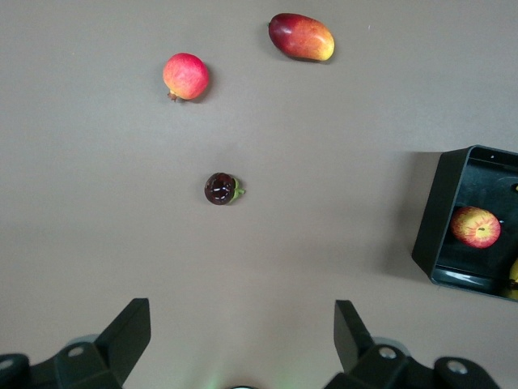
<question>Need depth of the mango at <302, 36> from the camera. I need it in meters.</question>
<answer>about 0.532 m</answer>
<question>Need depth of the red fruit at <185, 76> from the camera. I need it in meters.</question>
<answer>about 0.540 m</answer>
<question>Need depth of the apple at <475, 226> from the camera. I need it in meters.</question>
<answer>about 0.547 m</answer>
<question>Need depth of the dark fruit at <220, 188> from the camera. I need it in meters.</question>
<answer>about 0.582 m</answer>
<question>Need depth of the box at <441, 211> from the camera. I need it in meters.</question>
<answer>about 0.544 m</answer>
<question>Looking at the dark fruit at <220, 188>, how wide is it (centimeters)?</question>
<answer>about 7.0 cm</answer>
